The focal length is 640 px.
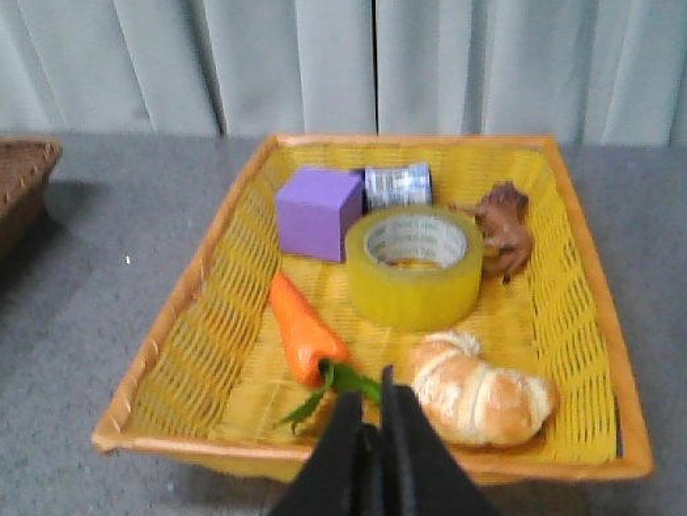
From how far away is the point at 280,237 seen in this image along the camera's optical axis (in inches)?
22.37

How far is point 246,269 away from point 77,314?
14.9cm

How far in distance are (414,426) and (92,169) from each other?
2.397ft

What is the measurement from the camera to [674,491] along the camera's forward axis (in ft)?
1.276

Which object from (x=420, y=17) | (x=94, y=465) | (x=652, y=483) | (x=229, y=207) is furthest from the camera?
(x=420, y=17)

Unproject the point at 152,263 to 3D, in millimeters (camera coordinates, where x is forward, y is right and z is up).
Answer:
(597, -174, -5)

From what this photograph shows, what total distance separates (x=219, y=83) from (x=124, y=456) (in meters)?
0.478

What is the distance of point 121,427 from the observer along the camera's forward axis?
1.157ft

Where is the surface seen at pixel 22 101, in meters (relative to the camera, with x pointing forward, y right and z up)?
(0.829, -0.401, 0.195)

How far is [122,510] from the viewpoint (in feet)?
1.320

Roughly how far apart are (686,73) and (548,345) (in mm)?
419

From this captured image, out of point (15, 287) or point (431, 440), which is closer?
point (431, 440)

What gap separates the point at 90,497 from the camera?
411mm

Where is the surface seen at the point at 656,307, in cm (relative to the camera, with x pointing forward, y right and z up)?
(51.6, 25.3, -4.0)

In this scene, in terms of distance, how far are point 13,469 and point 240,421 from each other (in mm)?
150

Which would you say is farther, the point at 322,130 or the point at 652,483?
the point at 322,130

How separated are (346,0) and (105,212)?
13.13 inches

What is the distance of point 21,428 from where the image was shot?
458 mm

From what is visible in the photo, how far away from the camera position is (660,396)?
446 millimetres

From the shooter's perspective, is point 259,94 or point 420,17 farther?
point 259,94

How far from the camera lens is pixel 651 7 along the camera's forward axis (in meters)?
0.643

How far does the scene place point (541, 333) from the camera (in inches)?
18.65

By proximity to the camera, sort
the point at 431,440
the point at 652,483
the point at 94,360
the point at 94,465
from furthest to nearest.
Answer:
the point at 94,360
the point at 94,465
the point at 652,483
the point at 431,440
